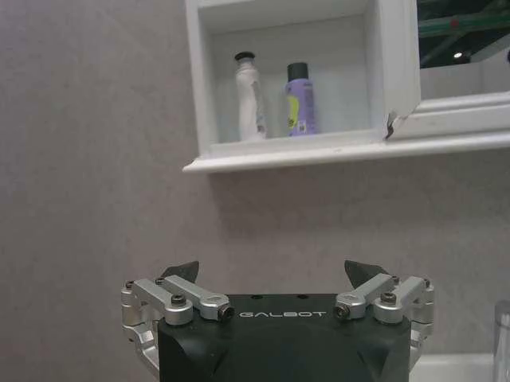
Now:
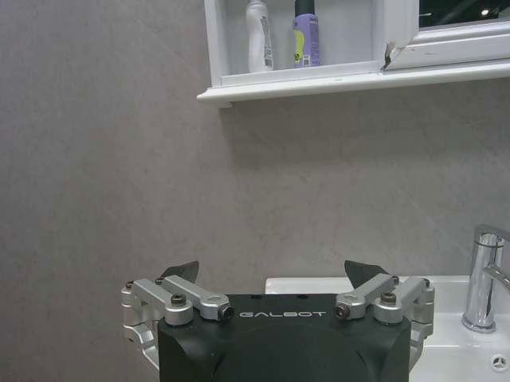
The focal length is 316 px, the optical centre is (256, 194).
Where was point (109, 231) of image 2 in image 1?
[85, 307]
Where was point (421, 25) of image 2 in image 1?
[423, 95]
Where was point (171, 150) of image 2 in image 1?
[156, 218]
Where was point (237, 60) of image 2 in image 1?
[226, 125]
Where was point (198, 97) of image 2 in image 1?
[185, 169]
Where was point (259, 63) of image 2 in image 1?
[251, 130]
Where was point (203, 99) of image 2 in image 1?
[191, 171]
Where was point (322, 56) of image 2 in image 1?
[318, 122]
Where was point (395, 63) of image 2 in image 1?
[398, 133]
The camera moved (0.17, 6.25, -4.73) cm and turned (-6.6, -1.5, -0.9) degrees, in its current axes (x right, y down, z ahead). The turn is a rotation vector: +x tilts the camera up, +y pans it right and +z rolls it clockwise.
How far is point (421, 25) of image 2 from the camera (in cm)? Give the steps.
Same point in image 1: (423, 95)
Lens distortion: small
With the camera's turn undone = (423, 95) rotated by (6.6, 1.5, 0.9) degrees = (443, 54)
Shift in y = 54 - 25 = 29 px
Pixels from centre = 54 - 194 = -140 px
Depth = (focal length * move down - pixels from centre * move ahead) / shift = (316 * 6.25 - (-140) * (-4.73)) / 29 = (1975 - 662.2) / 29 = 1312.8 / 29 = 45.3 cm
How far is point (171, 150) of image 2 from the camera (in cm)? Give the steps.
Same point in image 1: (156, 218)
Lens distortion: small
With the camera's turn undone = (156, 218) rotated by (6.6, 1.5, 0.9) degrees = (165, 180)
Shift in y = 180 - 150 = 30 px
Pixels from centre = 180 - 194 = -14 px
Depth = (focal length * move down - pixels from centre * move ahead) / shift = (316 * 6.25 - (-14) * (-4.73)) / 30 = (1975 - 66.22) / 30 = 1908.78 / 30 = 63.6 cm
